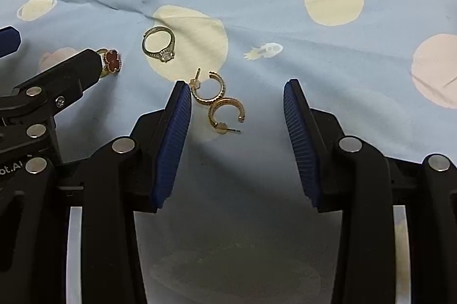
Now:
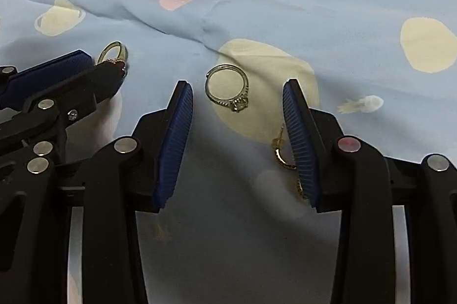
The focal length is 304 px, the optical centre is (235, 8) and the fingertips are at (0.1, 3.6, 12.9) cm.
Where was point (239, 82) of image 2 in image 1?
[168, 39]
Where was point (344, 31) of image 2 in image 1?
out of view
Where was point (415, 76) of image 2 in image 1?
[318, 28]
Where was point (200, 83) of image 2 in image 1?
[138, 42]
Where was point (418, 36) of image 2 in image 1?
out of view
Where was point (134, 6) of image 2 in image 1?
out of view
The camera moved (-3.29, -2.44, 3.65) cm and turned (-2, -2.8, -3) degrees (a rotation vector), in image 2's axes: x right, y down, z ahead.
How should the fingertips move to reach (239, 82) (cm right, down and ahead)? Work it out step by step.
Same point in image 1: (168, 39)
Lens distortion: small
With the camera's turn undone = (168, 39) rotated by (2, 2.8, 3) degrees = (182, 25)
Shift in x = 182 - 239 = -57 px
Pixels from centre = 182 - 235 = -53 px
Depth = (focal length × move right - pixels from centre × move ahead) / shift = (304 × (-3.29) - (-53) × 3.65) / (-57) = (-1000.16 - (-193.45)) / (-57) = -806.71 / (-57) = 14.2 cm
Right of the camera = (x - centre x) × depth / focal length = (239 - 235) × 14.2 / 304 = 0.2 cm
Down from the camera = (y - centre y) × depth / focal length = (82 - 8) × 14.2 / 304 = 3.5 cm
From the fingertips = (right, down, depth) - fingertips = (0.2, 3.5, 14.2) - (0.1, 3.6, 12.9) = (0.1, -0.1, 1.3) cm
Is that point where the fingertips would close? maybe
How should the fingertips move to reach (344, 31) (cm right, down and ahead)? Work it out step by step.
Same point in image 1: out of view, so can't triangulate
Estimated depth ≈ 14.5 cm
Right of the camera ≈ 5.4 cm
Down from the camera ≈ 1.2 cm
From the fingertips = (right, down, depth) - fingertips = (5.4, 1.2, 14.5) - (0.1, 3.6, 12.9) = (5.3, -2.4, 1.6) cm
Is that point where the fingertips would close? no
